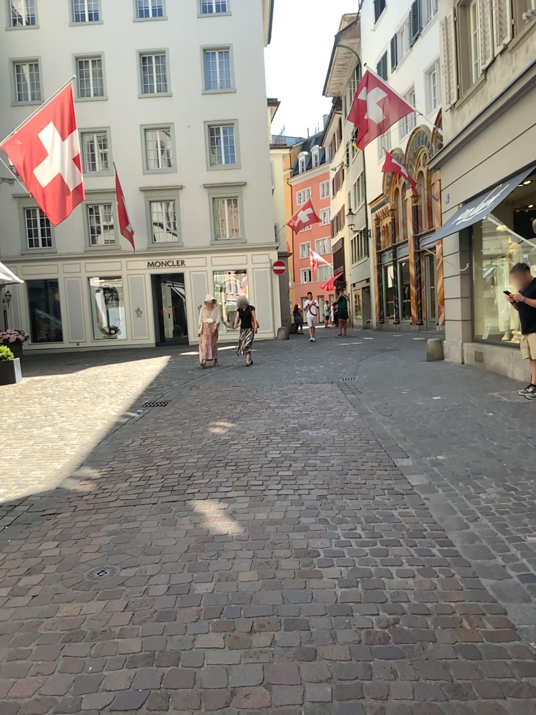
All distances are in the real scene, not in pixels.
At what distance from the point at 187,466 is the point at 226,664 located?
2.76 m

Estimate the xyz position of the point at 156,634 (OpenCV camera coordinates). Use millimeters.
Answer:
(-452, 1117, 2391)

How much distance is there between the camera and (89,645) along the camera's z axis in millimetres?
2352

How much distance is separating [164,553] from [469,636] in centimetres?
159

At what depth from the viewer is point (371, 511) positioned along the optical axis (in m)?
3.71

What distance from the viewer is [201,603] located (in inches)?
103

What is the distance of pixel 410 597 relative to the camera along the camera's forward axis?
2615 millimetres

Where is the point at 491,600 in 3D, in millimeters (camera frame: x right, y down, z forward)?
(967, 1066, 2592)

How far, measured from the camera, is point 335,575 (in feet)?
9.30

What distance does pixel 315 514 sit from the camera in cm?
368

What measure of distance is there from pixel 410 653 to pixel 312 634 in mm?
376

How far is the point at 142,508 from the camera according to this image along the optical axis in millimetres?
3924

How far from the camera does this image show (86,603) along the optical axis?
2691 mm

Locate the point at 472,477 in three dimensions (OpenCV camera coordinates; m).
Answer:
(1.46, 0.88, 4.28)

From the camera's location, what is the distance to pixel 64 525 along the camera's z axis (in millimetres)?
3730
